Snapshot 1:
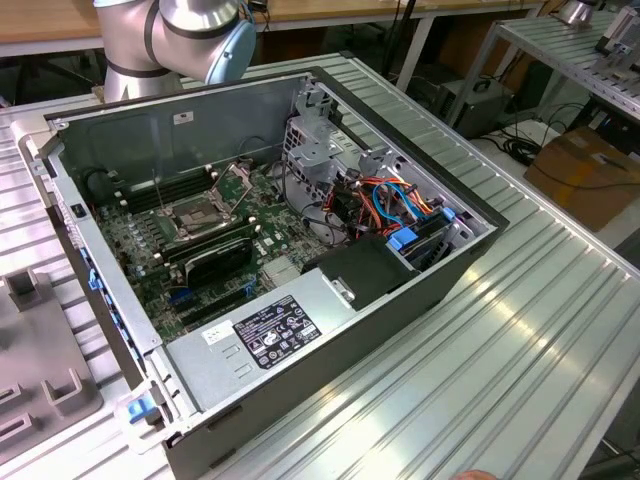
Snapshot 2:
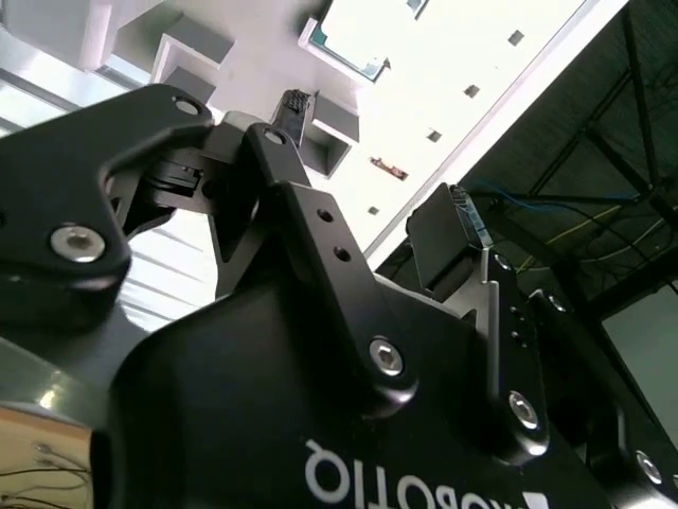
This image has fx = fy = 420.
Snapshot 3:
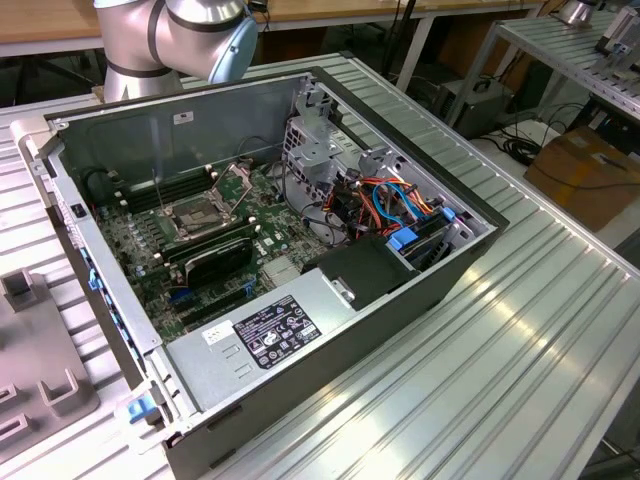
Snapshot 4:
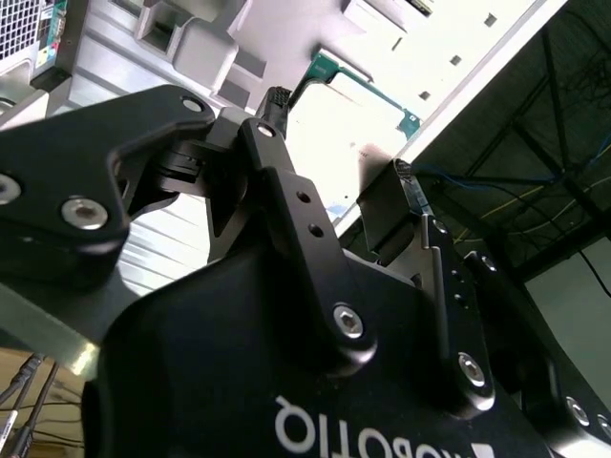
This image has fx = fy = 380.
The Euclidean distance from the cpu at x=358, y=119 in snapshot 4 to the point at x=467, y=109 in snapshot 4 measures 1218 millimeters.
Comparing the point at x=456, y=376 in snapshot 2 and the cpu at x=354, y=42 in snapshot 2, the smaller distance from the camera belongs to the point at x=456, y=376 in snapshot 2.
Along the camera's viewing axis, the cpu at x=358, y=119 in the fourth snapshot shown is 146 millimeters out.
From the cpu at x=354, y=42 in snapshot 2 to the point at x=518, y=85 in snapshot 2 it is 118 millimeters.
